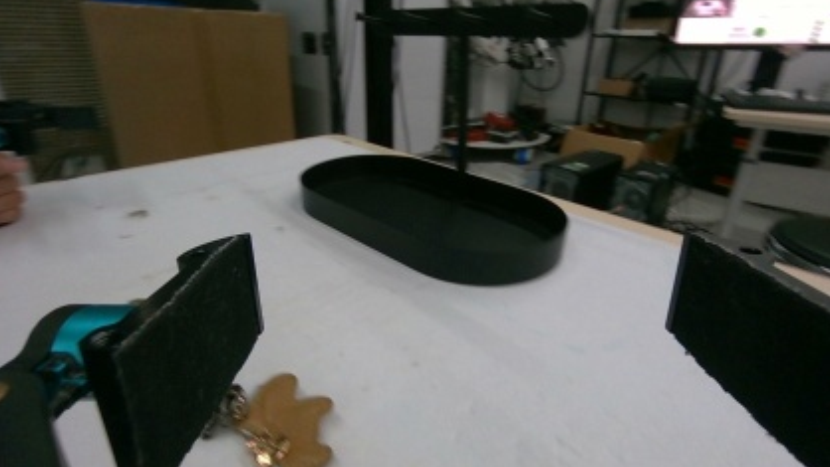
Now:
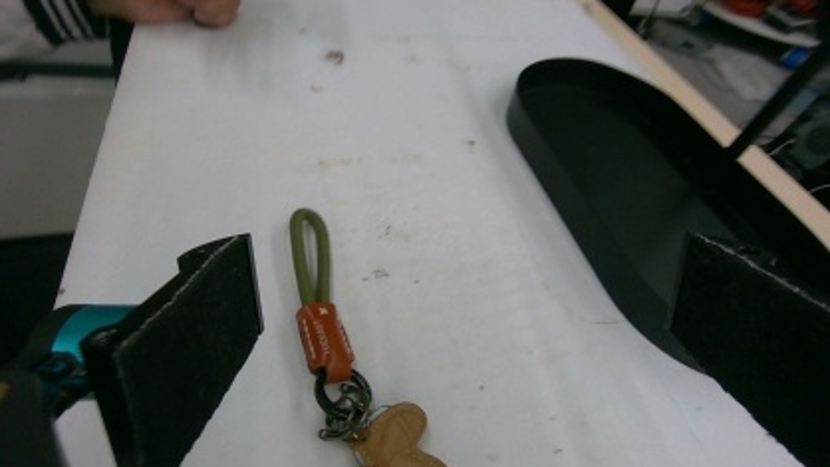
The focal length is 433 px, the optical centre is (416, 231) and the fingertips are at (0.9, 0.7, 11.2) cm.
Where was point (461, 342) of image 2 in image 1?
[314, 335]
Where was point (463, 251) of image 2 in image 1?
[295, 286]
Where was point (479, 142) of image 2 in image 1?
[286, 226]
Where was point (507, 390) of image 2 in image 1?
[362, 348]
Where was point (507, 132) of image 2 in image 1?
[307, 214]
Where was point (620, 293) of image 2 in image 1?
[428, 265]
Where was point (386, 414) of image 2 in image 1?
[261, 390]
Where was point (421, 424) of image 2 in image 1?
[293, 382]
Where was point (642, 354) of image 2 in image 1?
[456, 292]
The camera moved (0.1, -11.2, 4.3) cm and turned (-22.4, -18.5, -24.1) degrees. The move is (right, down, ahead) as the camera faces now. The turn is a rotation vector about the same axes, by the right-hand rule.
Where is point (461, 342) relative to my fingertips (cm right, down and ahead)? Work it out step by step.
Same point in image 1: (314, 335)
Lens distortion: small
Without the rotation = (314, 335) rotated by (22.4, 18.5, 24.1) degrees = (457, 146)
Disparity in y = 146 - 342 = -196 px
Pixels from centre = 146 - 231 = -85 px
Depth = (focal length · move down - pixels from centre · move ahead) / disparity = (433 · (-11.2) - (-85) · 4.3) / (-196) = (-4849.6 - (-365.5)) / (-196) = -4484.1 / (-196) = 22.9 cm
Right of the camera = (x - centre x) · depth / focal length = (461 - 416) · 22.9 / 433 = 2.4 cm
Down from the camera = (y - centre y) · depth / focal length = (342 - 231) · 22.9 / 433 = 5.9 cm
From the fingertips = (right, down, depth) - fingertips = (2.4, 5.9, 22.9) - (0.9, 0.7, 11.2) = (1.5, 5.2, 11.7) cm
Would the fingertips close on that exact spot? no
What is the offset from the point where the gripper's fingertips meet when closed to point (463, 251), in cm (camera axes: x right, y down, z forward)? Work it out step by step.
Same point in image 1: (295, 286)
Lens distortion: small
Without the rotation = (295, 286) rotated by (22.4, 18.5, 24.1) degrees = (458, 93)
Disparity in y = 93 - 251 = -158 px
Pixels from centre = 93 - 231 = -138 px
Depth = (focal length · move down - pixels from centre · move ahead) / disparity = (433 · (-11.2) - (-138) · 4.3) / (-158) = (-4849.6 - (-593.4)) / (-158) = -4256.2 / (-158) = 26.9 cm
Right of the camera = (x - centre x) · depth / focal length = (463 - 416) · 26.9 / 433 = 2.9 cm
Down from the camera = (y - centre y) · depth / focal length = (251 - 231) · 26.9 / 433 = 1.2 cm
From the fingertips = (right, down, depth) - fingertips = (2.9, 1.2, 26.9) - (0.9, 0.7, 11.2) = (2.0, 0.5, 15.7) cm
Would the fingertips close on that exact spot? no
